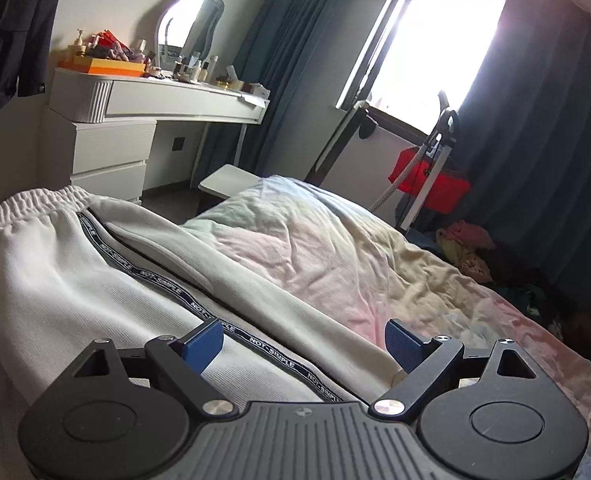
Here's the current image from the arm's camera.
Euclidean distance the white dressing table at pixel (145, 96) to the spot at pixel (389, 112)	1412 millimetres
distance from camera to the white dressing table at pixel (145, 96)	869 millimetres
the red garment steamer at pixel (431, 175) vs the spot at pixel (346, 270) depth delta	601 millimetres
